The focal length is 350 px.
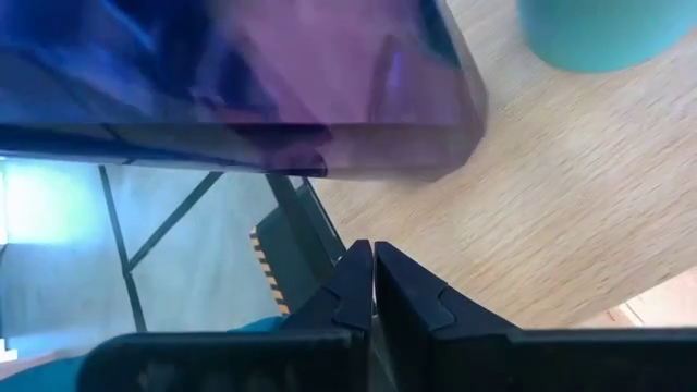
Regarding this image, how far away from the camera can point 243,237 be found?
5.260 ft

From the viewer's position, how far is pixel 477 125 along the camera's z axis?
140 mm

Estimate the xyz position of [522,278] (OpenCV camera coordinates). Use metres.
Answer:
(0.064, 0.030, 0.130)

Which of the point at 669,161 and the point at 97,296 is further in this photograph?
the point at 97,296

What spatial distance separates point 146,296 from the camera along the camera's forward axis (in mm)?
1932

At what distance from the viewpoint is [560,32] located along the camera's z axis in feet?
0.401

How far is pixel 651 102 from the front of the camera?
122 mm

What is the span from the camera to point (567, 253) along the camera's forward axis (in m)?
0.124

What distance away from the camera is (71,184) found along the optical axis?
2.632 m

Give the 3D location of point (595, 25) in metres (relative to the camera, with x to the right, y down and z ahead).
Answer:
(0.081, -0.056, 0.114)

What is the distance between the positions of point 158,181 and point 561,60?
2242 mm

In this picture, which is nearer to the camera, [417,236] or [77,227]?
[417,236]

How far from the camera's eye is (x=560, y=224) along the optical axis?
4.98 inches

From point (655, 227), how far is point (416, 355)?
10.1cm

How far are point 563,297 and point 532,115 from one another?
0.226 feet

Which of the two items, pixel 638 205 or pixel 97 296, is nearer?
pixel 638 205

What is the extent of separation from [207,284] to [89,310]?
3.715ft

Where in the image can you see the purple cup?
[273, 99]
